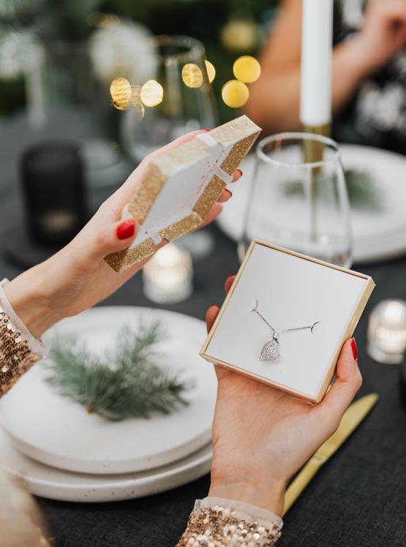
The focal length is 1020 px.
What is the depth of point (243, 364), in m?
0.725
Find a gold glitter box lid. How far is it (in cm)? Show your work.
Pixel: (184, 187)
Edge pixels: (111, 266), (249, 118)
Span in pixels = √((249 − 111)² + (266 − 118)²) = 202 px
Actual span ≈ 13.6 cm
Depth = focal length × actual span ÷ span in pixels = 1020 × 13.6 ÷ 202 = 68.7 cm
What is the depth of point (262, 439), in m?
0.714
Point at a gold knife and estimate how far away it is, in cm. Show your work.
Pixel: (330, 446)
Edge pixels: (283, 513), (374, 393)
Span in pixels = √((374 − 283)² + (513 − 393)²) = 151 px
Actual span ≈ 11.7 cm
Depth = focal length × actual span ÷ span in pixels = 1020 × 11.7 ÷ 151 = 79.0 cm
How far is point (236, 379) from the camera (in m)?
0.749
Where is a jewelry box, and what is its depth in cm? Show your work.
Pixel: (287, 319)
Edge pixels: (219, 364), (361, 273)
Span in pixels = √((361 − 219)² + (364 − 273)²) = 169 px
Actual span ≈ 12.0 cm
Depth = focal length × actual span ÷ span in pixels = 1020 × 12.0 ÷ 169 = 72.4 cm
